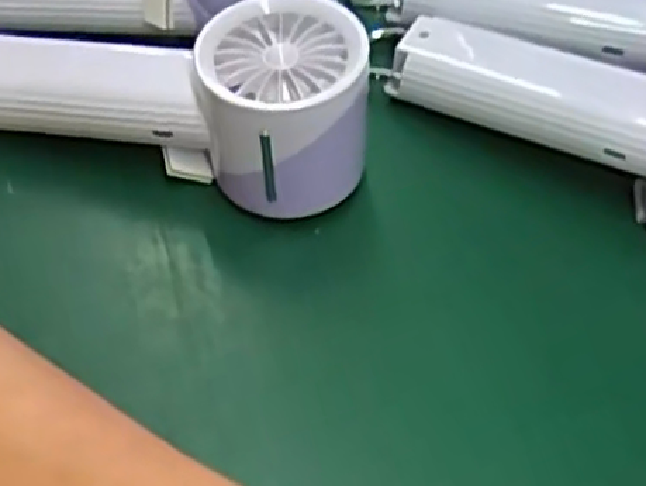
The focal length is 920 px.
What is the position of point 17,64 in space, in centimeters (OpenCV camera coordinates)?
(-12.1, -7.1, 36.1)

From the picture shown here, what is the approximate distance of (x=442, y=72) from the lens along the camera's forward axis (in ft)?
1.267

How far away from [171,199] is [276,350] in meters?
0.075

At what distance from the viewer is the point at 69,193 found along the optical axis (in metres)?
0.369

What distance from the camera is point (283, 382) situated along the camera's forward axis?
0.352 meters

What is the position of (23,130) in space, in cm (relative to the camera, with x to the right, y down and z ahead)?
(-12.1, -4.5, 36.6)

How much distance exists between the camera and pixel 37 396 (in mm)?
244

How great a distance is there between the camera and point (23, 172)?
14.54 inches

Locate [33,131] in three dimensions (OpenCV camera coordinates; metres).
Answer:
(-0.116, -0.044, 0.364)

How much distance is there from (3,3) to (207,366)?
17.8cm

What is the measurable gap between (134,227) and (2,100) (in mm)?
71

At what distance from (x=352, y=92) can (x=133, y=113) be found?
8.6 cm

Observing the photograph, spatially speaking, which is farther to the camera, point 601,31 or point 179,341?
point 601,31

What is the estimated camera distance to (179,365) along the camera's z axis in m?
0.333

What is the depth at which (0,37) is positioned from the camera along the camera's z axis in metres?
0.373

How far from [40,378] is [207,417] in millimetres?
98

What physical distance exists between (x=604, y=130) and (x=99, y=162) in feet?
0.653

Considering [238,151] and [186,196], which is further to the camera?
[186,196]

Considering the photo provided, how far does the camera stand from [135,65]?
0.362 meters

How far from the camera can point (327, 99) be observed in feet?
1.054

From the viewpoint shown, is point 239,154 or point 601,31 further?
point 601,31
